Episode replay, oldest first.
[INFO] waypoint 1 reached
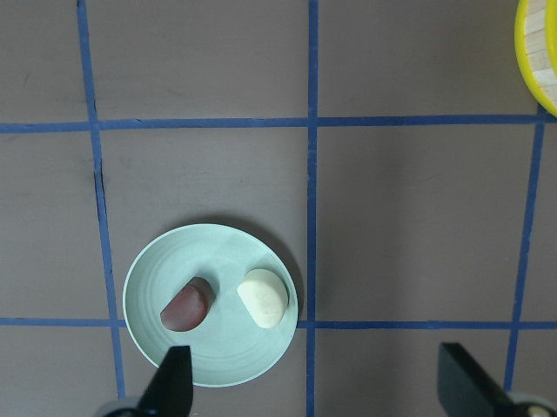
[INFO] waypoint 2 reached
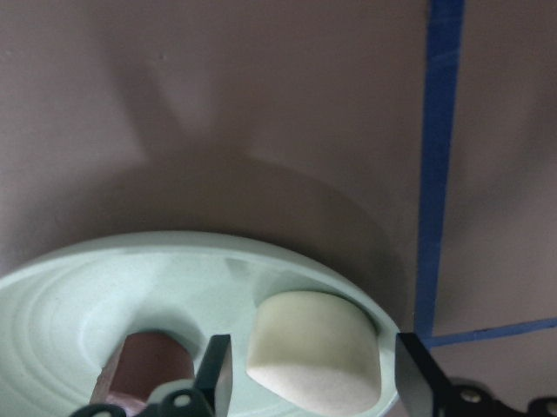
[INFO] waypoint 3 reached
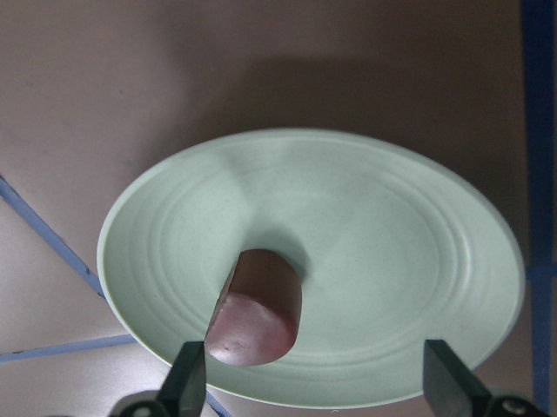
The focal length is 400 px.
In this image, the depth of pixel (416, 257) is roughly 0.197 m.
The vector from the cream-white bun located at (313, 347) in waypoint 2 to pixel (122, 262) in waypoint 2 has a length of 0.080 m.
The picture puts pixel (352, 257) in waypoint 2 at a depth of 0.168 m.
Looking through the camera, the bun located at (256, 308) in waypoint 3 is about 0.178 m away.
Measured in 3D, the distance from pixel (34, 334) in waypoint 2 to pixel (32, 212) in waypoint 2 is 0.070 m.
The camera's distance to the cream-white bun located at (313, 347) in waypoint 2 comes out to 0.150 m.
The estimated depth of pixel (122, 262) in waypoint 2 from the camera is 0.156 m.
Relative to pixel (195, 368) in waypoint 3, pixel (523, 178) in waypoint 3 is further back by 0.036 m.
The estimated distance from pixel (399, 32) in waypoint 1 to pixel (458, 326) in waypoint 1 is 0.339 m.
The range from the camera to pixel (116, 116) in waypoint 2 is 0.121 m.
